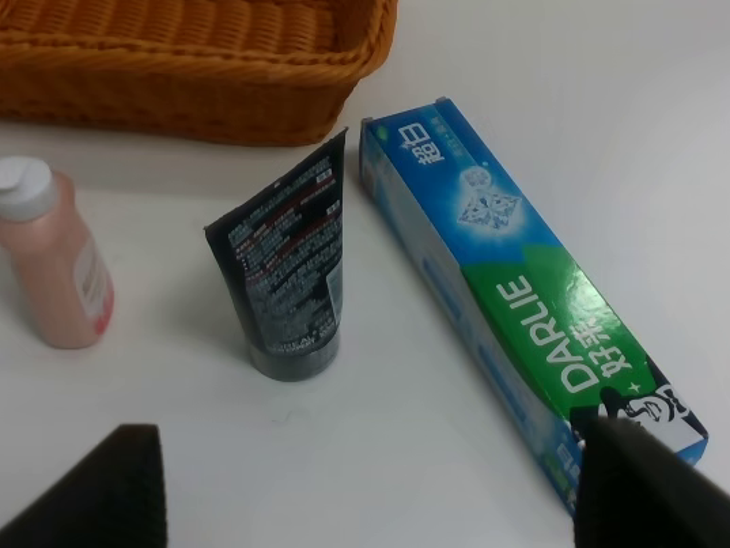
The spot at pixel (477, 21): more than 140 cm from the lens or not?
no

which is nearer, the spot at pixel (655, 174) or the tube at pixel (288, 269)
the tube at pixel (288, 269)

I want to know how far the spot at pixel (477, 454) is from the camera. Report lengths in centimetres.
~39.4 cm

Depth of the spot at pixel (253, 98) minus depth of the spot at pixel (725, 520) (centimetres)?
~35.2 cm

Which is farther out, the spot at pixel (400, 235) or the spot at pixel (723, 38)?
the spot at pixel (723, 38)

how far away is the tube at pixel (288, 269) from the spot at pixel (253, 98)
Report lengths in centimetres.
~13.9 cm

